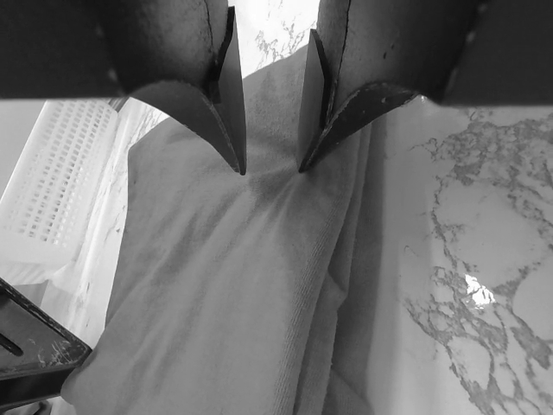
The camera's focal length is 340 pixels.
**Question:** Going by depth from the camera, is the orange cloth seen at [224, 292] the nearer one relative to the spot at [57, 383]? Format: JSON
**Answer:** {"result": true}

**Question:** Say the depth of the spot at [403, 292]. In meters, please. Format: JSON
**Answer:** {"result_m": 0.105}

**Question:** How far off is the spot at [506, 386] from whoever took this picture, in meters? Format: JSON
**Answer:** {"result_m": 0.079}

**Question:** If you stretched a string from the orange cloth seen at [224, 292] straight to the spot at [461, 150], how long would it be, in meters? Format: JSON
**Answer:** {"result_m": 0.111}

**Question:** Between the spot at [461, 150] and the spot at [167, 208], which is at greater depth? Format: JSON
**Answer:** {"result": "spot at [167, 208]"}

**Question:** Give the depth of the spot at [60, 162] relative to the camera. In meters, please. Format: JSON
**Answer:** {"result_m": 0.477}

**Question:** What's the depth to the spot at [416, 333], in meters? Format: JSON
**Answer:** {"result_m": 0.098}

